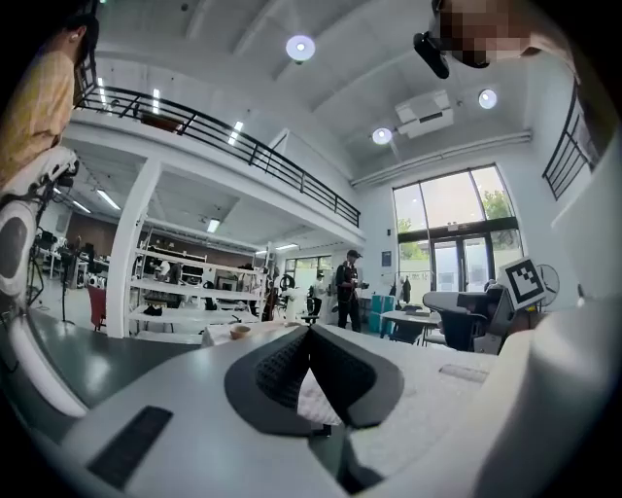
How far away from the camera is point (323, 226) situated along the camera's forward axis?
3.370m

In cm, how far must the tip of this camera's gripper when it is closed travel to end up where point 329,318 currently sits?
489.7

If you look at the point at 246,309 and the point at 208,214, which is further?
the point at 208,214

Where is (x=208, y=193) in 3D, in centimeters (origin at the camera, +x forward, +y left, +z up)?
(260.3, 208.5, 120.3)

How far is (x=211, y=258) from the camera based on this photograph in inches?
220.22

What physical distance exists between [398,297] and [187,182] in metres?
5.640

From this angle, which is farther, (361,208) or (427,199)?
(361,208)

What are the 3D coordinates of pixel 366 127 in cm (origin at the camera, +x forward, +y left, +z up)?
(366.5, -182.2, 387.5)

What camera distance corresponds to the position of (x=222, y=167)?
1921 mm

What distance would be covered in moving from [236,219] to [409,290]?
16.812 ft

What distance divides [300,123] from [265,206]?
301.0 centimetres

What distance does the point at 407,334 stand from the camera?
1748 mm

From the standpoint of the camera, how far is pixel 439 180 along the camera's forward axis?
140.02 inches

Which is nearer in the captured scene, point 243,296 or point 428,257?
point 243,296

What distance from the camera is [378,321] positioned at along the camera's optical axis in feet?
10.113

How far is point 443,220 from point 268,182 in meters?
4.704

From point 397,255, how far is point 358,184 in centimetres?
286.3

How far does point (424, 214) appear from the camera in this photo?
3755mm

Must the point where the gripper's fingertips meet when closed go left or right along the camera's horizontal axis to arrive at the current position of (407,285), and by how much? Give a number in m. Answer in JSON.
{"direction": "right", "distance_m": 2.695}

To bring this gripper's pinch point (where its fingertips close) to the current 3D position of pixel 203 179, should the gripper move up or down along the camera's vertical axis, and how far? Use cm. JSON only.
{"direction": "up", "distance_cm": 112.9}

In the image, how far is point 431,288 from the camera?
10.593 ft

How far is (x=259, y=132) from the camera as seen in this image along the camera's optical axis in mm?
4297

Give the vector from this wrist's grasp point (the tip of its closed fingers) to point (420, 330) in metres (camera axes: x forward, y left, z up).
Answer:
(1.565, -1.598, -1.093)

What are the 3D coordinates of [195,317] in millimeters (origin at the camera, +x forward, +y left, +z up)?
(1710, 1628, -962)

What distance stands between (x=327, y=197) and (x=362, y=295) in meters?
3.102

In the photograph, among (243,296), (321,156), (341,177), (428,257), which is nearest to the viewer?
(243,296)

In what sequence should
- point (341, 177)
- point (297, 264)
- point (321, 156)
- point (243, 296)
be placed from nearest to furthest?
1. point (243, 296)
2. point (321, 156)
3. point (341, 177)
4. point (297, 264)
